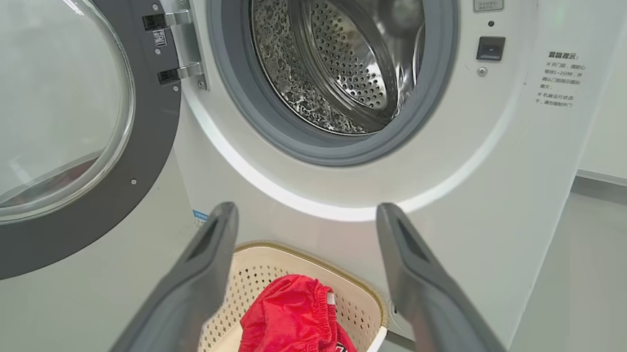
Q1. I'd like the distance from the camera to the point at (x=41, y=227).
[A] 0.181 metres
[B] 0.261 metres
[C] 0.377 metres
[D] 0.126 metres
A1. [C] 0.377 metres

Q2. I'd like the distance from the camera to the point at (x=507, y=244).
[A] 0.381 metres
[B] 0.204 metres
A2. [A] 0.381 metres

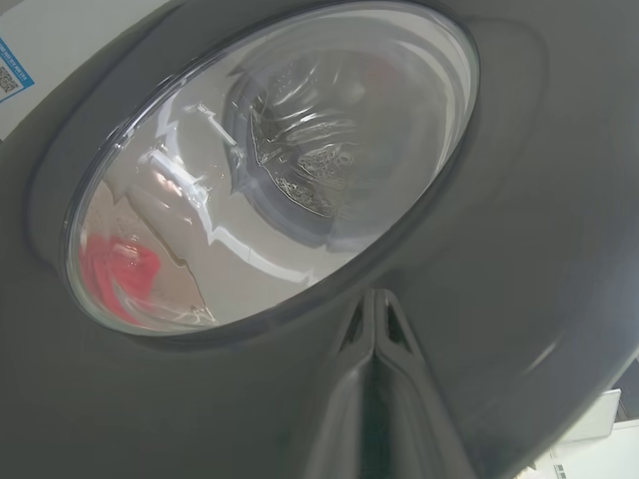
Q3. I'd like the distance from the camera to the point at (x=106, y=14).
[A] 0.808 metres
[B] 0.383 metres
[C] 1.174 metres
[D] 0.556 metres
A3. [B] 0.383 metres

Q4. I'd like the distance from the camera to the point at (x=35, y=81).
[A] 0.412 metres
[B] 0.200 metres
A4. [A] 0.412 metres

